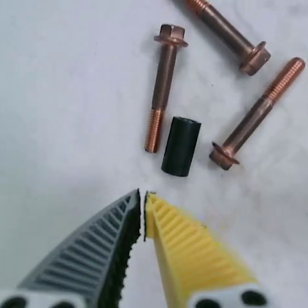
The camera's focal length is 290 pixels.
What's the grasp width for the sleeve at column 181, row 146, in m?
My estimate is 0.017 metres.
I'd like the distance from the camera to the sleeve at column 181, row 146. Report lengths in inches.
Roughly 6.6 inches from the viewpoint.
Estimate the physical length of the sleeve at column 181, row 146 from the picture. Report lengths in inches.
I'd say 1.4 inches.
